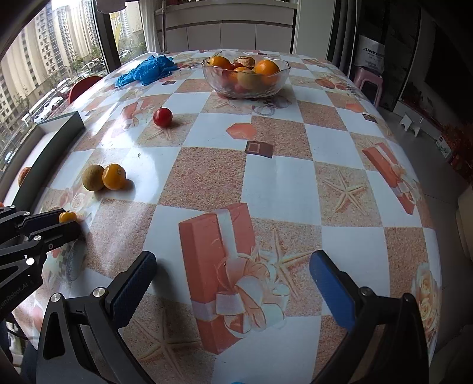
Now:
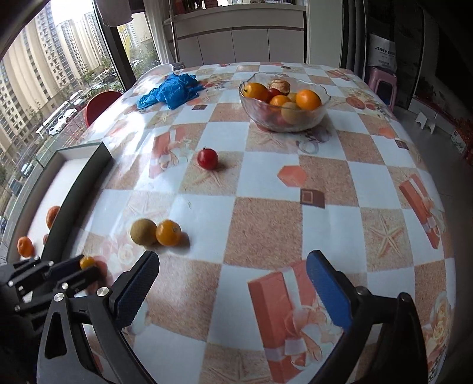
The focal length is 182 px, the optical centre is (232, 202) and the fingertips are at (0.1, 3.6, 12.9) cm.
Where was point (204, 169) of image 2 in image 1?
[159, 127]
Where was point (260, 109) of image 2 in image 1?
[217, 75]
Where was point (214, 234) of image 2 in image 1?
[155, 178]
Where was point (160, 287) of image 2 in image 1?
[99, 229]
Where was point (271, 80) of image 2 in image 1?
[237, 57]
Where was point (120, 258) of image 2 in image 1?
[73, 206]
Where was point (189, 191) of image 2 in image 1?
[142, 145]
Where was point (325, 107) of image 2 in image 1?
[285, 77]
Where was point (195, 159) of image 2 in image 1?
[152, 119]
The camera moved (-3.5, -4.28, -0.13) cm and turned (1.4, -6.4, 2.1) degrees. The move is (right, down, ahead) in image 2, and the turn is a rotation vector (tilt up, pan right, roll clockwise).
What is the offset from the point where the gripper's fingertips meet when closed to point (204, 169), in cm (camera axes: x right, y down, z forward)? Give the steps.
Match in image 1: (159, 127)
Lens distortion: too large to triangulate
Depth by eye ≈ 20.1 cm
Right of the camera = (x - centre x) × depth / focal length = (204 - 232) × 20.1 / 182 = -3.1 cm
Down from the camera = (y - centre y) × depth / focal length = (169 - 202) × 20.1 / 182 = -3.6 cm
From the fingertips = (right, down, depth) - fingertips = (-3.1, -3.6, 20.1) - (0.1, 3.6, 12.9) = (-3.2, -7.2, 7.2) cm
If I closed now, would that point be between the fingertips? no
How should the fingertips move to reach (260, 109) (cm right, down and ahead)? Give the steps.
Match in image 1: (217, 75)
Lens distortion: too large to triangulate
Depth by eye ≈ 18.9 cm
Right of the camera ≈ 3.3 cm
Down from the camera ≈ -10.7 cm
From the fingertips = (right, down, depth) - fingertips = (3.3, -10.7, 18.9) - (0.1, 3.6, 12.9) = (3.2, -14.3, 6.0) cm
If I closed now, would that point be between the fingertips? no
